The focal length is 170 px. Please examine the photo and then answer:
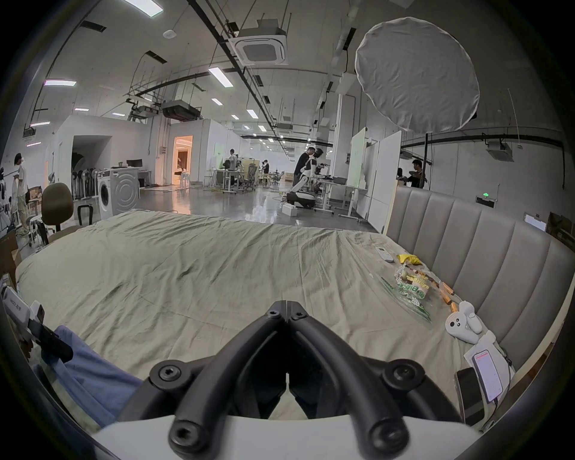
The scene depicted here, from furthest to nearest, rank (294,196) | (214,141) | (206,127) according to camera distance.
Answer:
1. (214,141)
2. (206,127)
3. (294,196)

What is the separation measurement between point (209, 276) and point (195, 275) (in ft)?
0.141

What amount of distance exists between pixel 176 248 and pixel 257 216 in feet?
8.428

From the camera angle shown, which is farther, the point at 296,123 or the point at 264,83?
the point at 296,123

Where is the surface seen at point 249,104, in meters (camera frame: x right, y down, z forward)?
(-1.611, -5.340, 5.846)

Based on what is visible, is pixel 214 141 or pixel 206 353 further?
pixel 214 141

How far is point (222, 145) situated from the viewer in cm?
682.0

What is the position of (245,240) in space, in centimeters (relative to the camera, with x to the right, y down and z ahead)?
(-19.0, 4.4, 74.6)

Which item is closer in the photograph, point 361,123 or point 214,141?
point 361,123

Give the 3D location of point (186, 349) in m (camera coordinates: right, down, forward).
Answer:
(-0.188, 0.221, 0.228)

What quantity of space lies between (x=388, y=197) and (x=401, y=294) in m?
2.469

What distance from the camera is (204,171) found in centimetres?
631.5

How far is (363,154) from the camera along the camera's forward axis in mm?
3404

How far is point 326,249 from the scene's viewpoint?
74.8 centimetres

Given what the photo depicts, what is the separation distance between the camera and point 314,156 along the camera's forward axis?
388.1 cm

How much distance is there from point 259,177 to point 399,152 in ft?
18.620

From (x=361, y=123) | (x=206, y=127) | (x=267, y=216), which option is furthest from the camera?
(x=206, y=127)

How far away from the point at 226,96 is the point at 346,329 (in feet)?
27.134

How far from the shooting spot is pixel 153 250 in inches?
20.46

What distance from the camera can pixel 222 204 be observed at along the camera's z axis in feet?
12.622

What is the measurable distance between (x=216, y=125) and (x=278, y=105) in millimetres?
2944

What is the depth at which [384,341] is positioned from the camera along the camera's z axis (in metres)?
0.286

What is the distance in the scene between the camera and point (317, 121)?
6.578 metres
